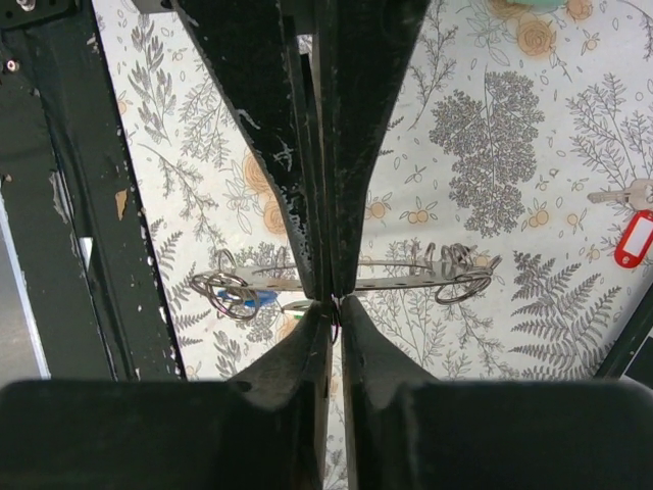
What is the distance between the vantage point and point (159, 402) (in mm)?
34

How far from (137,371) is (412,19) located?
15.64 inches

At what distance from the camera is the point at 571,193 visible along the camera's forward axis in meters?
0.348

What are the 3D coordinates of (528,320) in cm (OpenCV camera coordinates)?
(16.6, 6.2, 35.8)

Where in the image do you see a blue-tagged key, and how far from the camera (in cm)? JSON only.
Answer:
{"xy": [250, 298], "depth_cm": 38.1}

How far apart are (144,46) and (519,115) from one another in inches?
12.49

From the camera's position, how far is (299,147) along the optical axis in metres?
0.094

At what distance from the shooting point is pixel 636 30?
336 millimetres

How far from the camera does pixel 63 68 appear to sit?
1.263ft

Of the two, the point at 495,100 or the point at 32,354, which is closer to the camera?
the point at 495,100

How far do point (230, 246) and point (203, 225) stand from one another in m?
0.029

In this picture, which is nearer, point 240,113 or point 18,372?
point 240,113

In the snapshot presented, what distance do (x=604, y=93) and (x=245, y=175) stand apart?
0.972ft

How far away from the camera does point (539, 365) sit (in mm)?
359

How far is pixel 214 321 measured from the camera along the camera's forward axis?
386 millimetres

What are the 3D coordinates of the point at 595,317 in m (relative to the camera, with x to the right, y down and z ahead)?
(0.220, 0.060, 0.352)

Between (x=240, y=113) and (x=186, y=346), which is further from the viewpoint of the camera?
(x=186, y=346)

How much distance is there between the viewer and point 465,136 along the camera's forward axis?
354 millimetres
